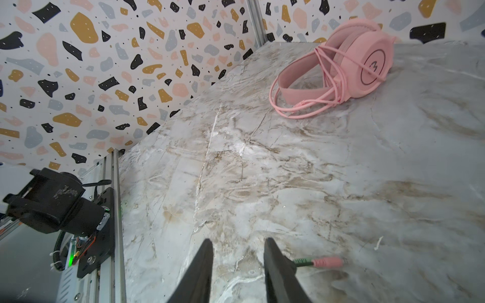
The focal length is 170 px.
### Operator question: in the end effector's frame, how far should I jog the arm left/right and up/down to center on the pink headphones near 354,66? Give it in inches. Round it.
right 8, up 3

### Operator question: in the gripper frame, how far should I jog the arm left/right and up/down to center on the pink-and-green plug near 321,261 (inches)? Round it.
right 4, down 4

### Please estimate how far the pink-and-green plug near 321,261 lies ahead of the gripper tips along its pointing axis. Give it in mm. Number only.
59

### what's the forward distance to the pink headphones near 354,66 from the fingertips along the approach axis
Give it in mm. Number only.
240

